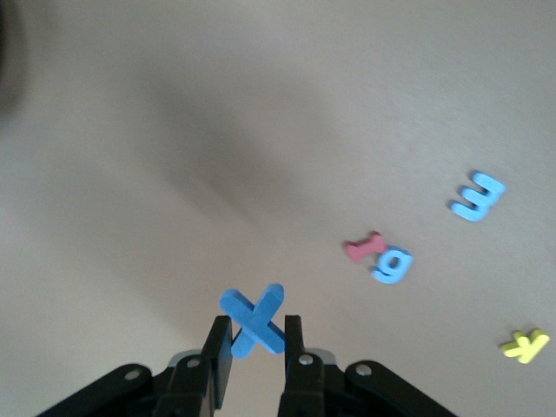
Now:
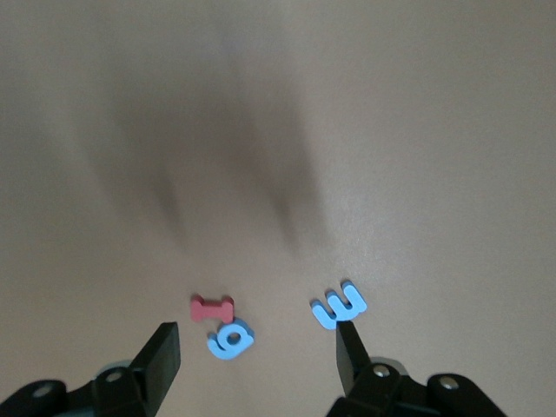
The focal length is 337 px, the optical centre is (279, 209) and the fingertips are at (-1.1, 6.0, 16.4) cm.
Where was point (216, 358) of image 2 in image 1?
[385, 284]
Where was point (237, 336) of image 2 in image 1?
[395, 260]
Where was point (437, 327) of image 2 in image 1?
out of view
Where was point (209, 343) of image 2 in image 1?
[375, 275]
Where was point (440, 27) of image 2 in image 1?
out of view
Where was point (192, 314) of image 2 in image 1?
[351, 257]
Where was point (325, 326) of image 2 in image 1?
[471, 219]
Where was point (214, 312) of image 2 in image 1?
[368, 248]
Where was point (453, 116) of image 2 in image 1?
out of view
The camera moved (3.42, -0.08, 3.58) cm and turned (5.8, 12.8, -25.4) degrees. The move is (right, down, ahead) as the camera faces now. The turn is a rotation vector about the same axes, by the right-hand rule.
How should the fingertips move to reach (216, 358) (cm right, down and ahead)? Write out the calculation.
Same point in image 1: (385, 284)
Lens distortion: small
Corrected for the turn = (385, 284) rotated by (-5.8, -12.8, 25.4) degrees = (262, 339)
Shift in x = 262 - 216 = 46 px
Pixels from centre = 262 - 279 = -17 px
Depth = (focal length * move right - pixels from centre * move ahead) / shift = (337 * 3.42 - (-17) * 3.58) / 46 = (1152.54 - (-60.86)) / 46 = 1213.4 / 46 = 26.4 cm
Right of the camera = (x - centre x) * depth / focal length = (216 - 279) * 26.4 / 337 = -4.9 cm
Down from the camera = (y - centre y) * depth / focal length = (358 - 209) * 26.4 / 337 = 11.7 cm
Offset = (right, down, depth) - fingertips = (-4.9, 11.7, 26.4) - (-1.1, 6.0, 16.4) = (-3.8, 5.7, 10.0) cm
Between the fingers? no
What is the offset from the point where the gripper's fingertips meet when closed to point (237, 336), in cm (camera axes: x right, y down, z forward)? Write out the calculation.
Same point in image 1: (395, 260)
Lens distortion: small
Corrected for the turn = (395, 260) rotated by (-5.8, -12.8, 25.4) degrees = (280, 320)
Shift in x = 280 - 237 = 43 px
Pixels from centre = 280 - 279 = 1 px
Depth = (focal length * move right - pixels from centre * move ahead) / shift = (337 * 3.42 - 1 * 3.58) / 43 = (1152.54 - 3.58) / 43 = 1148.96 / 43 = 26.7 cm
Right of the camera = (x - centre x) * depth / focal length = (237 - 279) * 26.7 / 337 = -3.3 cm
Down from the camera = (y - centre y) * depth / focal length = (336 - 209) * 26.7 / 337 = 10.1 cm
Offset = (right, down, depth) - fingertips = (-3.3, 10.1, 26.7) - (-1.1, 6.0, 16.4) = (-2.2, 4.1, 10.3) cm
Between the fingers? no
